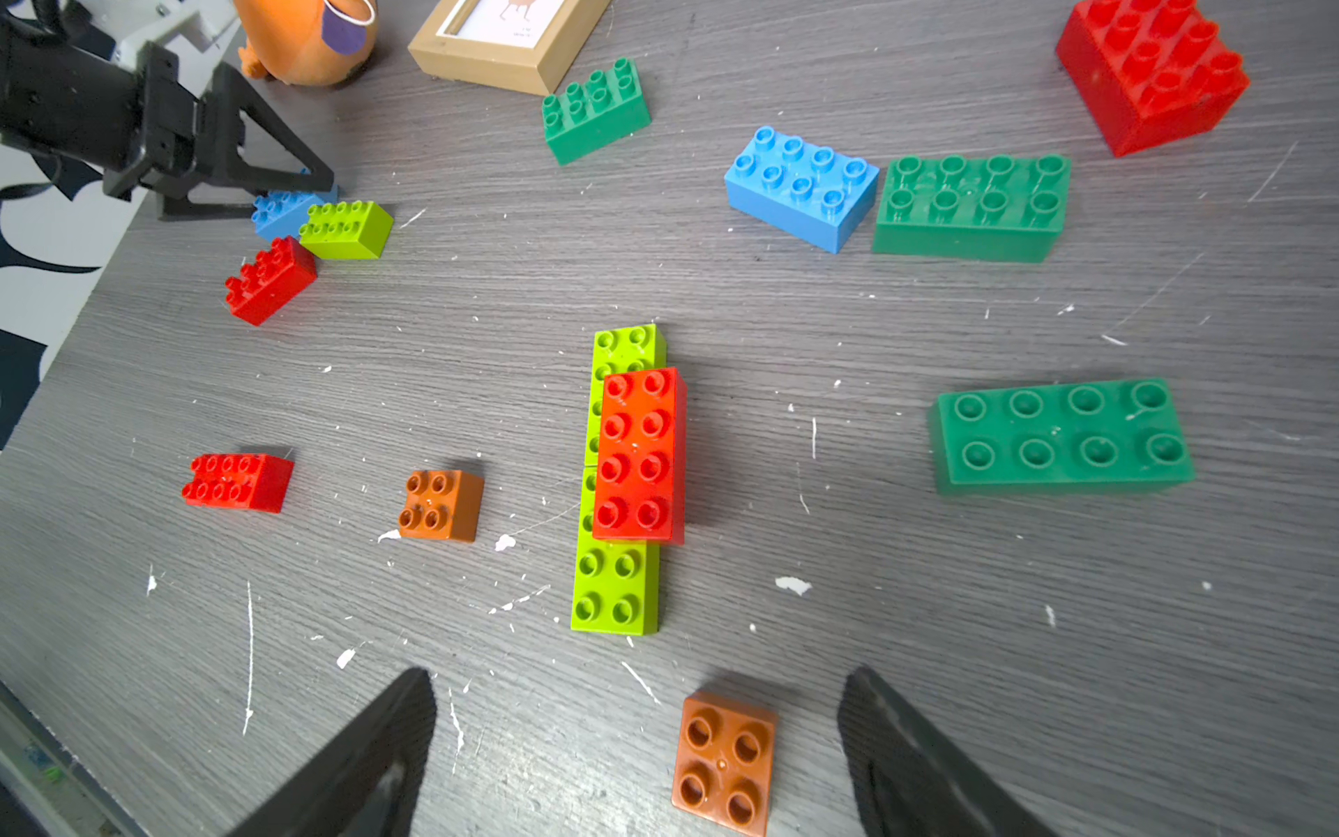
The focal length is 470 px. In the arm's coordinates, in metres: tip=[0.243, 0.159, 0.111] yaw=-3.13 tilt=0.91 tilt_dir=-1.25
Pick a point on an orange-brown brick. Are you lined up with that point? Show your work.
Orange-brown brick: at (724, 762)
Where the gripper would land if lowered vertically: (743, 659)
Offset right in the picture ≈ -0.004 m
Offset up in the picture ≈ -0.028 m
Picture right, in the arm's axes = (cos(yaw), sin(yaw)) = (cos(-3.13), sin(-3.13)) = (-1.000, -0.012)
Picture up, in the arm's axes = (-sin(yaw), cos(yaw)) = (0.012, -1.000)
Move = offset right · picture right + offset up · picture up = -0.004 · (-1.000, -0.012) + (-0.028) · (0.012, -1.000) = (0.004, 0.028) m
Goal = tip + move = (0.243, 0.159) + (0.004, 0.028) = (0.247, 0.187) m
Length of the move = √(0.004² + 0.028²) = 0.028 m
Lined up (within 0.02 m)? 0.028 ≥ 0.02, so no
